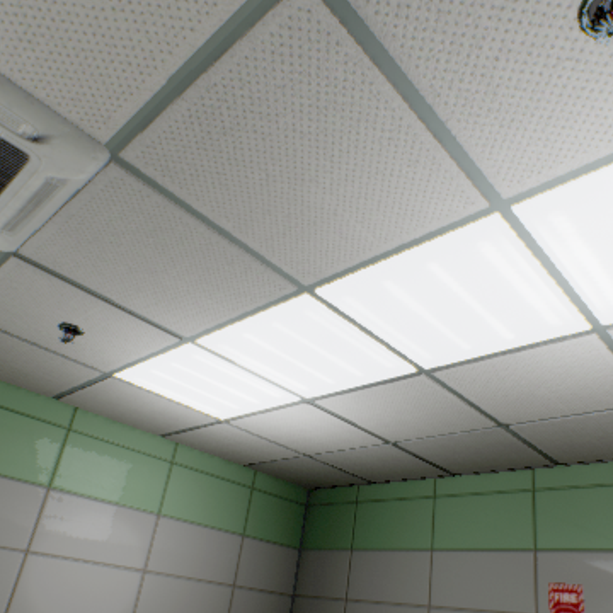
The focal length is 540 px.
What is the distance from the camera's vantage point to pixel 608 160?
5.76 ft

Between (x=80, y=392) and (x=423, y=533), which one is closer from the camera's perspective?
(x=80, y=392)

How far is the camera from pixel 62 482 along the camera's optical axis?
175 inches

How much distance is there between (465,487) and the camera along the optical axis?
482 cm

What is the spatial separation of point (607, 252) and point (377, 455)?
3.11 m

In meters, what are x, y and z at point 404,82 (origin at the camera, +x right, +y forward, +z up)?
(0.29, 1.66, 0.63)

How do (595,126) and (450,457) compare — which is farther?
(450,457)

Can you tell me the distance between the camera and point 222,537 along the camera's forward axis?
17.3ft

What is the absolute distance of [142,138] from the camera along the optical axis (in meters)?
2.01

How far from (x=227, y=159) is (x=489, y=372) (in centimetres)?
190

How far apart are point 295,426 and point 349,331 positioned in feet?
5.61

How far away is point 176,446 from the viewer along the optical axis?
17.2ft

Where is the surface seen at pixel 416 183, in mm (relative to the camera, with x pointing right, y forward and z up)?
(391, 1957, 418)

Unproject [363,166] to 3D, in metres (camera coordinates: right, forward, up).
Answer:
(0.20, 1.93, 0.46)

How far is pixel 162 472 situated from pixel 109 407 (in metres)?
0.89

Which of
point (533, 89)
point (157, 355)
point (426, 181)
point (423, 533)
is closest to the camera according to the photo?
point (533, 89)

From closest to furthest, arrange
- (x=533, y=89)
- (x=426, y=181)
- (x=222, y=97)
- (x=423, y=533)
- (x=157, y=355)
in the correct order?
(x=533, y=89), (x=222, y=97), (x=426, y=181), (x=157, y=355), (x=423, y=533)

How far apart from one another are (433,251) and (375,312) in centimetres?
56

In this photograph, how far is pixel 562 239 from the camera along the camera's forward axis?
81.1 inches

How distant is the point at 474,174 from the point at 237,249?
1.05 m

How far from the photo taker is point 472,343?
9.22 feet

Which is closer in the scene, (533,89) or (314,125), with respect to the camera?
(533,89)

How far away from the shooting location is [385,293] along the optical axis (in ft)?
8.38
